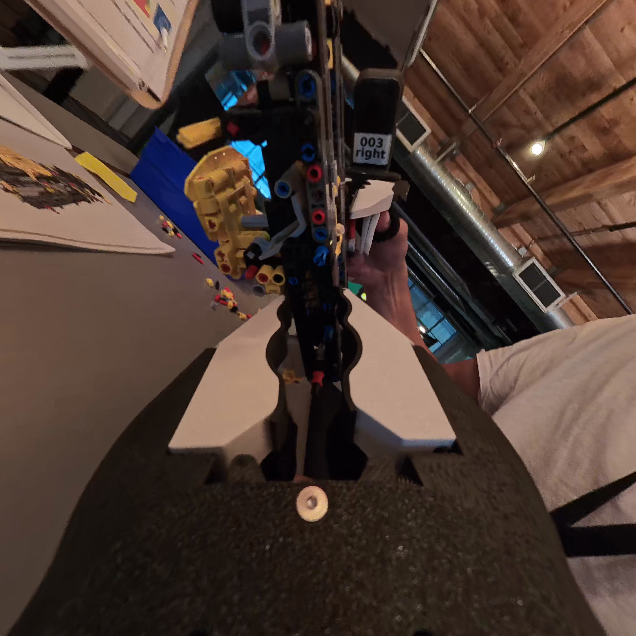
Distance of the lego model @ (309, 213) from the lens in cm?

Roughly 10.3 cm.

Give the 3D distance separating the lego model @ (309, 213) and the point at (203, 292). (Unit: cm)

Roughly 31.7 cm.

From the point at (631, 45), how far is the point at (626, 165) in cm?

Roughly 86.1 cm.

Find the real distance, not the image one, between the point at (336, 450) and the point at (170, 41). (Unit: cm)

Roughly 59.8 cm.

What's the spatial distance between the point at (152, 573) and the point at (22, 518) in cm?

Roughly 10.7 cm.

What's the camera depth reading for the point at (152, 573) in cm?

Roughly 4.1 cm.

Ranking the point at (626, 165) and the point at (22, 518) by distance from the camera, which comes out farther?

The point at (626, 165).

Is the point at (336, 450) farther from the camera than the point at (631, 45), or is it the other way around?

The point at (631, 45).

